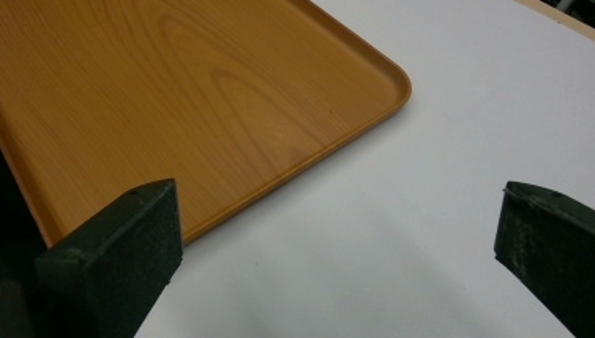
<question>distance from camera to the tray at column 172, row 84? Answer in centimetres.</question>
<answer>25.9</answer>
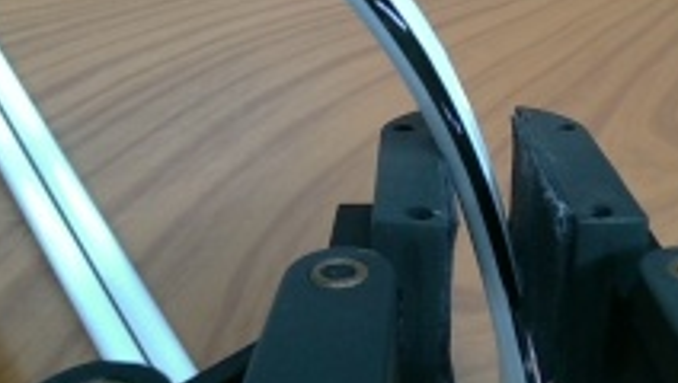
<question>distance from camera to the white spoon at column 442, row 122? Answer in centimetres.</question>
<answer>9.2</answer>
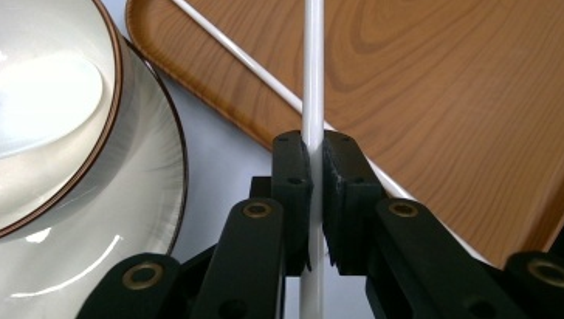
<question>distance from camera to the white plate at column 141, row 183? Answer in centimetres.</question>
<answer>17.5</answer>
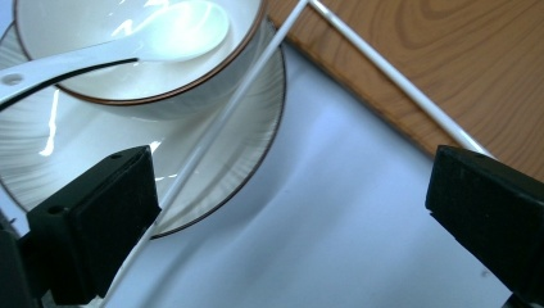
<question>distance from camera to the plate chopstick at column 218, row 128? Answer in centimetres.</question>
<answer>18.0</answer>
